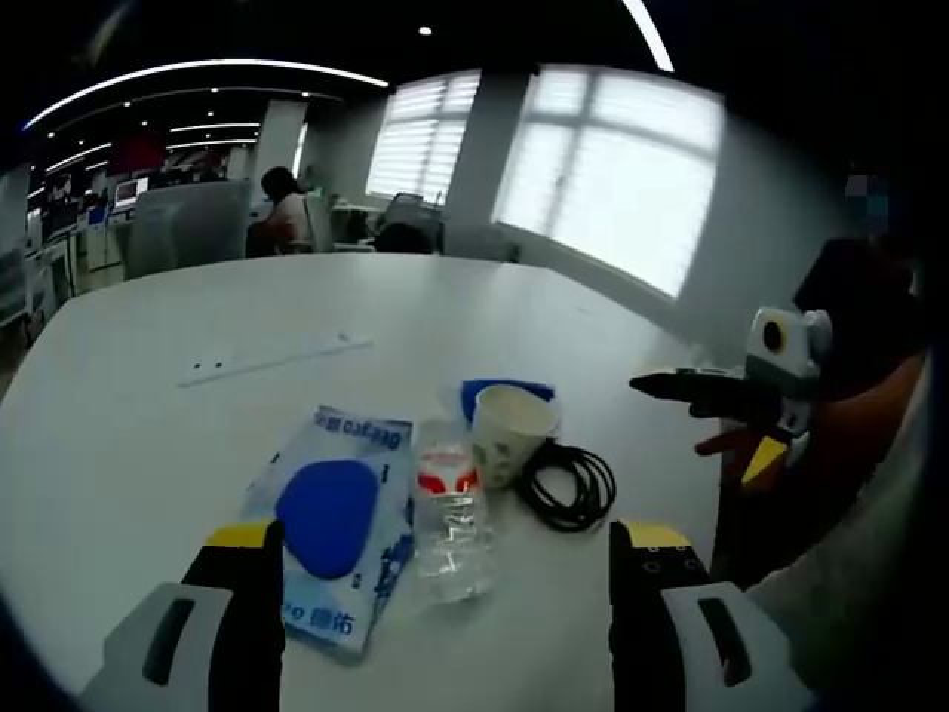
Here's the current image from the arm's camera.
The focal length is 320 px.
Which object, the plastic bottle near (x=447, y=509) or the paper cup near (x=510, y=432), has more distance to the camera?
The paper cup
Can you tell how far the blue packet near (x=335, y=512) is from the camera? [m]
0.217 m
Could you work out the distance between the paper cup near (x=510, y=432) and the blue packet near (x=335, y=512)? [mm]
158 mm
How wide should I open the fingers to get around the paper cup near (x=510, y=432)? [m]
0.070 m
